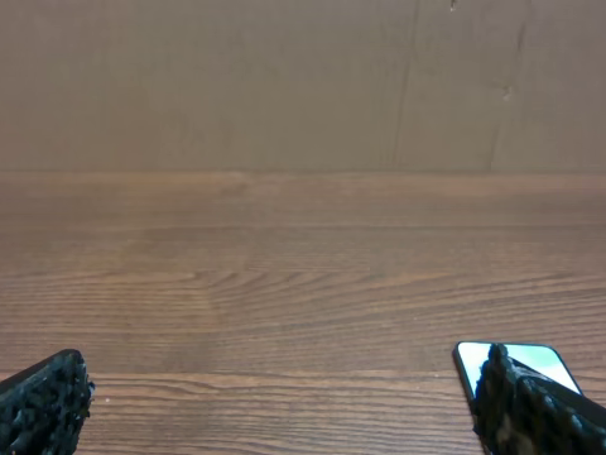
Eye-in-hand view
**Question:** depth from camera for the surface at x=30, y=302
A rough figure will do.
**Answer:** 0.35m

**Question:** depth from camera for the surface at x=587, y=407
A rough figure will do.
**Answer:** 0.07m

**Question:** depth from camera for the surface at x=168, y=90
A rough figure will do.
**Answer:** 0.55m

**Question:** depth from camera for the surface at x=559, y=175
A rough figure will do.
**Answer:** 0.63m

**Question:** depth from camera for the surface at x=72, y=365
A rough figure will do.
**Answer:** 0.09m

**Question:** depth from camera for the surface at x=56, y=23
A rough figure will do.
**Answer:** 0.51m

